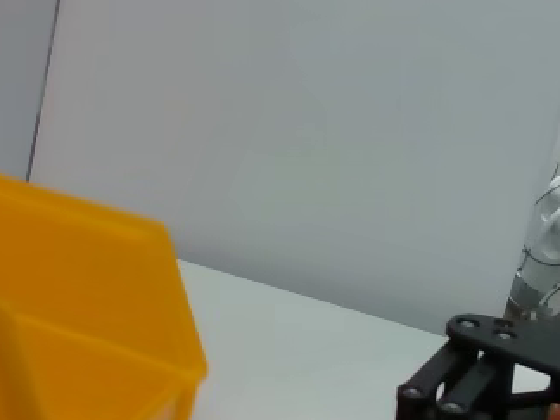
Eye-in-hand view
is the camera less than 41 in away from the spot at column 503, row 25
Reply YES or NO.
YES.

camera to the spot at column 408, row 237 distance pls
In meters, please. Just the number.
0.843

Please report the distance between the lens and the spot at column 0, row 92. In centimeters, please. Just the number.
79.1

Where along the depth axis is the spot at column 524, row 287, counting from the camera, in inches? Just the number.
79.3

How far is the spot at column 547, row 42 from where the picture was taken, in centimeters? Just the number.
79.8

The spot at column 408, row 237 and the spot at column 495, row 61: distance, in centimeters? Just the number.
15.3

